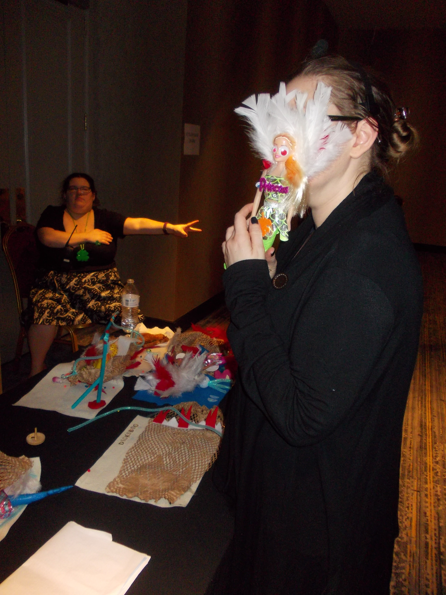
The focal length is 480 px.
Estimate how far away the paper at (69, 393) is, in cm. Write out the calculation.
Opposite edges: (15, 404), (123, 380)
Real size ~ 31.5 cm
Apparent size = sqrt((123 - 15)**2 + (404 - 380)**2) = 111 px
Depth = focal length * real size / apparent size = 480 * 31.5 / 111 = 136.2 cm
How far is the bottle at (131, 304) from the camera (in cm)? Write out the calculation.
Opposite edges: (130, 279), (130, 329)
Real size ~ 19.1 cm
Apparent size = 329 - 279 = 50 px
Depth = focal length * real size / apparent size = 480 * 19.1 / 50 = 183.4 cm
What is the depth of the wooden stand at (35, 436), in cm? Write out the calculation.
Opposite edges: (41, 432), (29, 444)
Real size ~ 3.8 cm
Apparent size = sqrt((41 - 29)**2 + (444 - 432)**2) = 17 px
Depth = focal length * real size / apparent size = 480 * 3.8 / 17 = 107.3 cm
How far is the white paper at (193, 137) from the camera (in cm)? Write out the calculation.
Opposite edges: (192, 124), (191, 155)
Real size ~ 23.6 cm
Apparent size = sqrt((192 - 191)**2 + (155 - 124)**2) = 31 px
Depth = focal length * real size / apparent size = 480 * 23.6 / 31 = 365.4 cm
